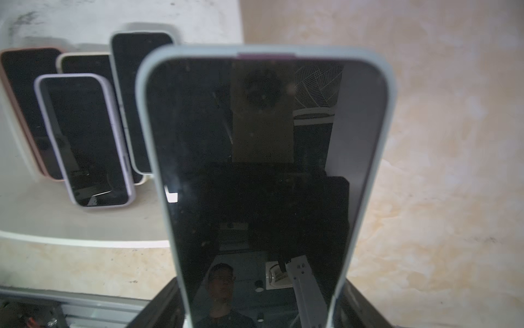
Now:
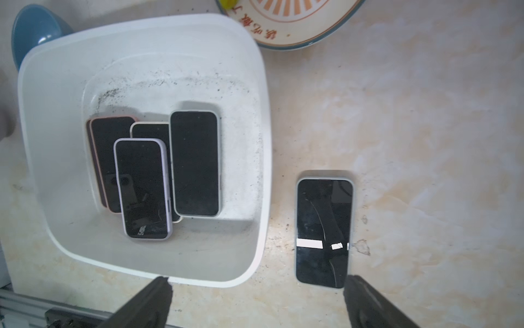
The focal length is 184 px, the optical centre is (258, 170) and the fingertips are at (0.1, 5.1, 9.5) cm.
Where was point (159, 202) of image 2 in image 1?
[111, 161]
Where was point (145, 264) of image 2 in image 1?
[104, 233]
